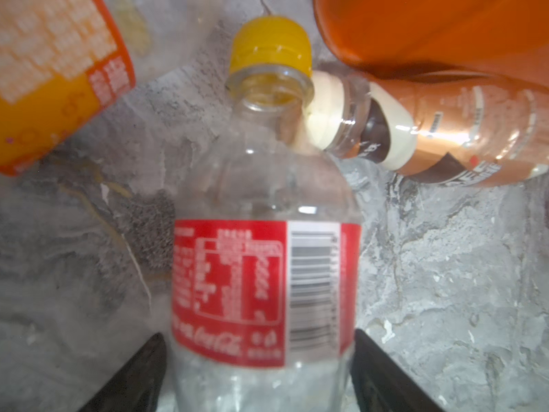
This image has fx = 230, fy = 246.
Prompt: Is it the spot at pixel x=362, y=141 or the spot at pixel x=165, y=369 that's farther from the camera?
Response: As for the spot at pixel x=362, y=141 and the spot at pixel x=165, y=369, the farther away is the spot at pixel x=362, y=141.

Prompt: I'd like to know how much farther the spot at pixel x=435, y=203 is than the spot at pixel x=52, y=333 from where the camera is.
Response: The distance from the camera to the spot at pixel x=435, y=203 exceeds that to the spot at pixel x=52, y=333 by 109 millimeters.

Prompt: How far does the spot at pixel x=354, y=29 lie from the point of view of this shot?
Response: The range from the camera to the spot at pixel x=354, y=29 is 128 millimeters.

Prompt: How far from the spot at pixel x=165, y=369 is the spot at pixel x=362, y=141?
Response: In the real scene, the spot at pixel x=362, y=141 and the spot at pixel x=165, y=369 are separated by 126 millimeters, point to point.

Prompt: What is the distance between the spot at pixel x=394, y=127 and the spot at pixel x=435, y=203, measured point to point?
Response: A straight line from the spot at pixel x=394, y=127 to the spot at pixel x=435, y=203 would be 104 millimeters long.

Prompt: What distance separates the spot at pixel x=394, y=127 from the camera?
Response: The scene depth at the spot at pixel x=394, y=127 is 112 millimeters.

